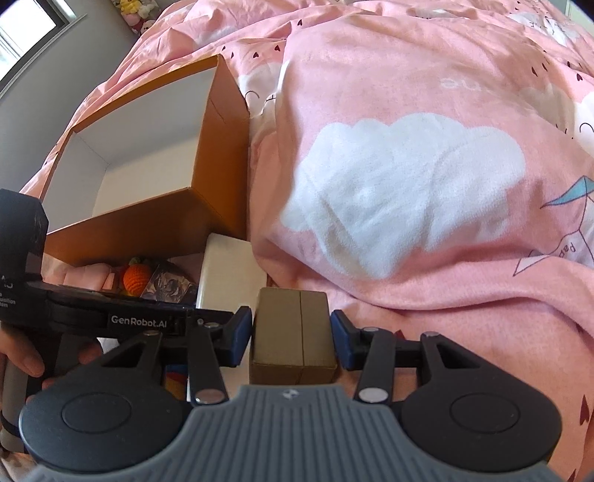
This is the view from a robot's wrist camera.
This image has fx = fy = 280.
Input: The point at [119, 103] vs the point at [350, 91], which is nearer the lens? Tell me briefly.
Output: The point at [350, 91].
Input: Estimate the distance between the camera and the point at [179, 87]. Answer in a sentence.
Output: It's 0.297 metres away.
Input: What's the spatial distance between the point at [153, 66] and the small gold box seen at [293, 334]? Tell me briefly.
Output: Somewhere around 0.744 metres.
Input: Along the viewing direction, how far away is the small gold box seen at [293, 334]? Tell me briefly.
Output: 0.124 metres.
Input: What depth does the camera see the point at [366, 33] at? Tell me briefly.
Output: Somewhere near 0.215 metres.
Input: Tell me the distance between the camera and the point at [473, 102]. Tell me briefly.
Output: Roughly 0.132 metres.
